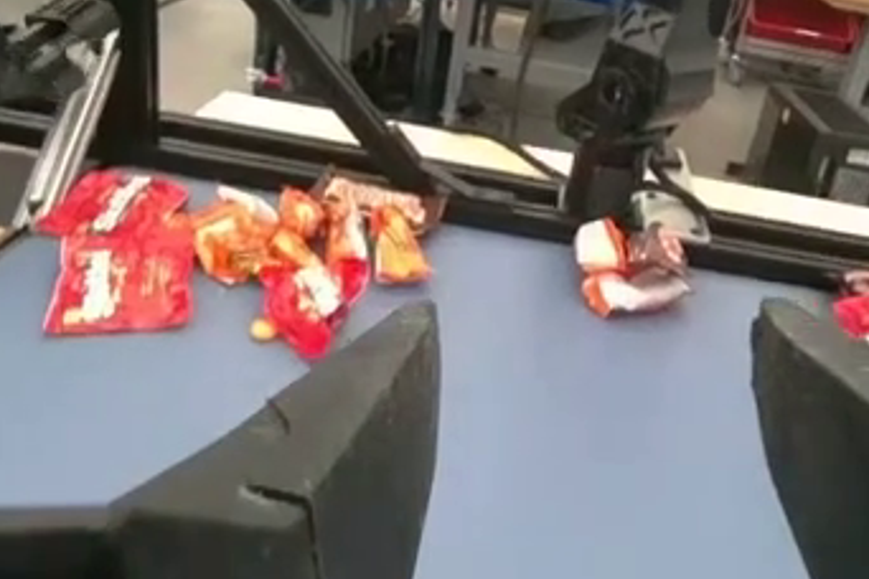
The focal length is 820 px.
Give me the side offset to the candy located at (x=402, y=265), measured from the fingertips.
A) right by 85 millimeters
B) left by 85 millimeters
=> B
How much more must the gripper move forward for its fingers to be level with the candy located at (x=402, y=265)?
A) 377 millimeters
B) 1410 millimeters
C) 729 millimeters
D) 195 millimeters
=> A
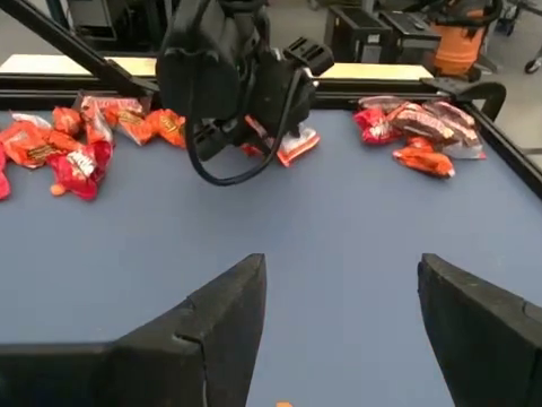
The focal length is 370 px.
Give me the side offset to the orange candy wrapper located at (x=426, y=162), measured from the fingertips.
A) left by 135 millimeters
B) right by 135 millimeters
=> B
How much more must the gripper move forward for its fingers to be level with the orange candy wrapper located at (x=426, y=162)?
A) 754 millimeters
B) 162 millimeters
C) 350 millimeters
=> C
